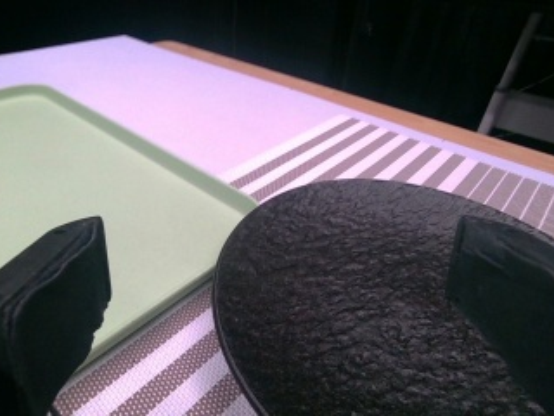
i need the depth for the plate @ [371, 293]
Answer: 209 mm.
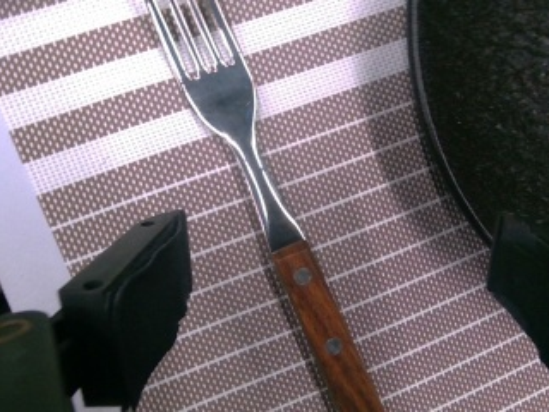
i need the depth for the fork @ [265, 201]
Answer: 132 mm.
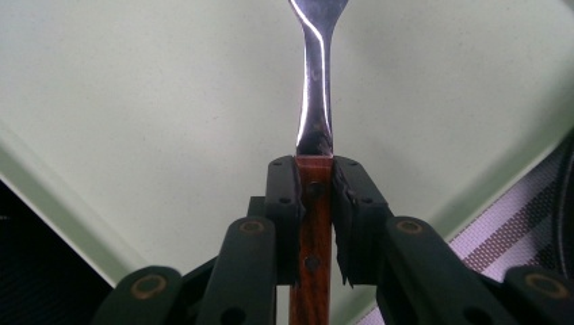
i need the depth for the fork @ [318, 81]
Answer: 87 mm.
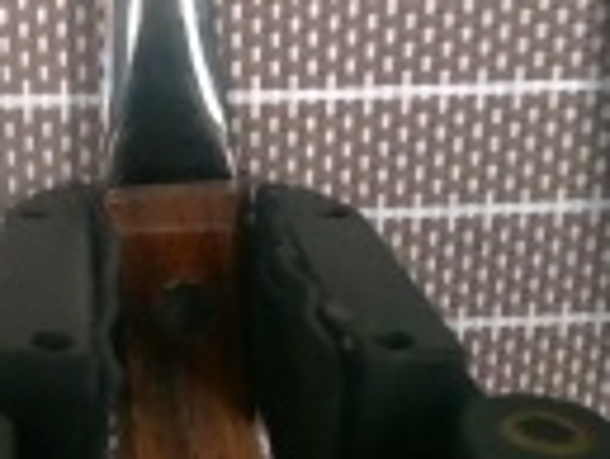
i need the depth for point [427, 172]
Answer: 110 mm.
